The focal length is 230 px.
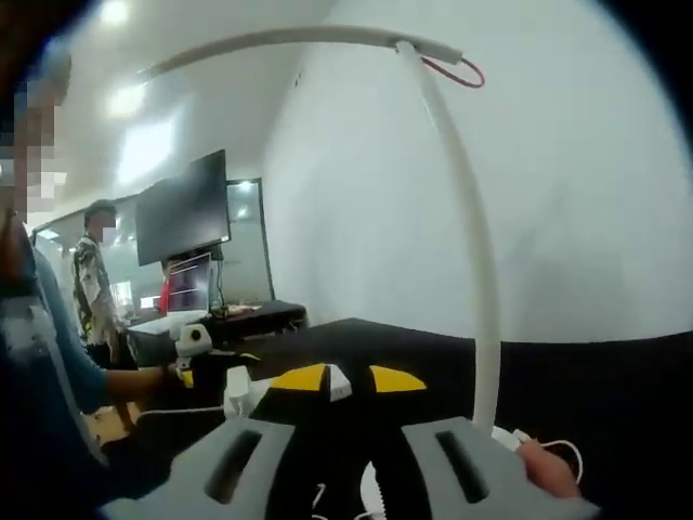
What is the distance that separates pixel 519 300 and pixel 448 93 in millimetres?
496

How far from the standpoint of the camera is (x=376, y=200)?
0.730 metres

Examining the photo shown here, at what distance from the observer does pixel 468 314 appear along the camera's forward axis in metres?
0.475

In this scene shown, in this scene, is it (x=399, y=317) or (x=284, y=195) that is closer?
(x=399, y=317)

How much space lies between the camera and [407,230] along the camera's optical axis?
626mm

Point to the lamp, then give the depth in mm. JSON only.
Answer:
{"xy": [478, 282], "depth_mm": 120}

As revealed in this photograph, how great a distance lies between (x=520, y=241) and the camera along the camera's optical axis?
0.348m

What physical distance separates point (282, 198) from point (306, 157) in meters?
0.628

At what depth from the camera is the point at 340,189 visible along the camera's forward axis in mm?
922

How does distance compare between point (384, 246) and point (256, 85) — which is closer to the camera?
point (384, 246)

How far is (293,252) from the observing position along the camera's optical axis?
161.2cm

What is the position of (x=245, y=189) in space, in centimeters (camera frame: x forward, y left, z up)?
(258.2, 129.7, 91.7)

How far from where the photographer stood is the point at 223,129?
64.63 inches

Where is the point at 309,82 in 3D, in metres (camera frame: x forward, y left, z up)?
(1.070, 0.238, 1.092)

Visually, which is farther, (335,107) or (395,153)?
(335,107)

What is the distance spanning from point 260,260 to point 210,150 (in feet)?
4.648

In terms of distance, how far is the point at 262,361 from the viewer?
50.8 cm

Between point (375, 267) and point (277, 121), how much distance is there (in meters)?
1.711
